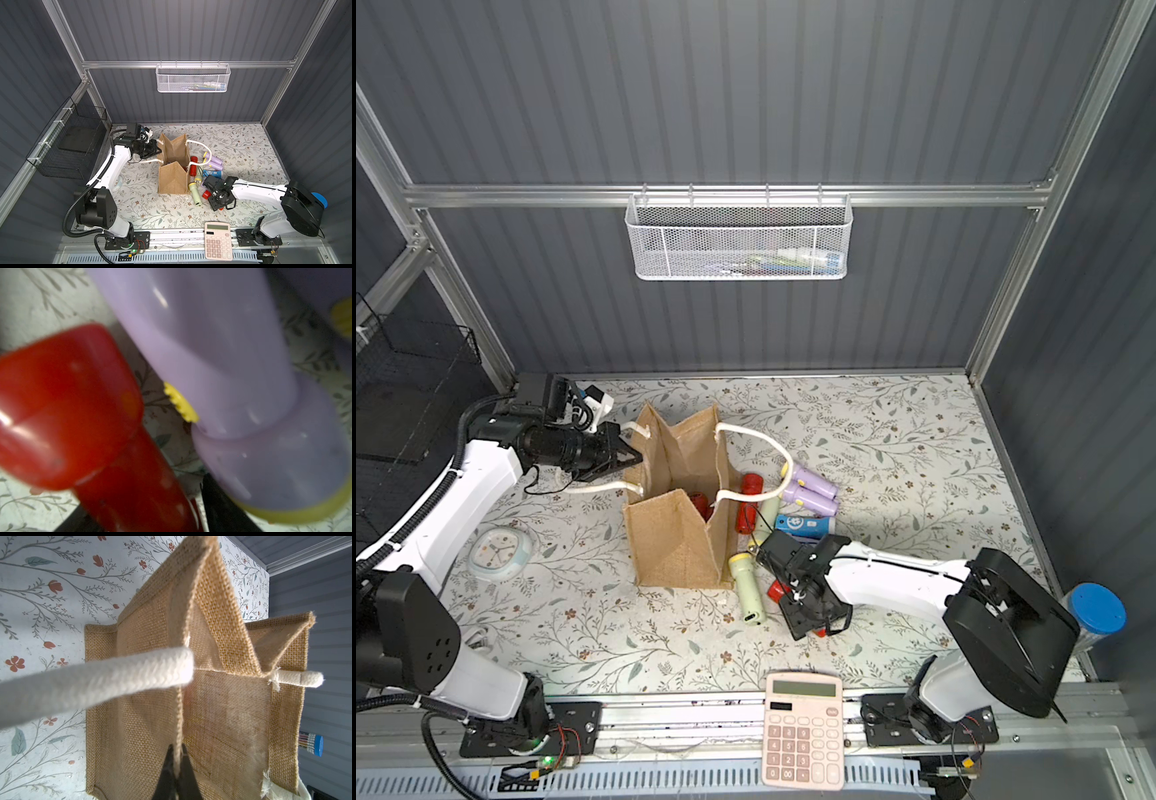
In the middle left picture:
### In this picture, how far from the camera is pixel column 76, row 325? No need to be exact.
6cm or so.

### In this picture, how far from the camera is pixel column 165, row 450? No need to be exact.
9cm or so.

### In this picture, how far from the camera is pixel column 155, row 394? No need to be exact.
8cm or so.

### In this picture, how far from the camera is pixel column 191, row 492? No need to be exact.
11cm or so.

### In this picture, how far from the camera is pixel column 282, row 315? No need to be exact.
7cm or so.

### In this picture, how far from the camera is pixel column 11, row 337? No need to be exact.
6cm or so.

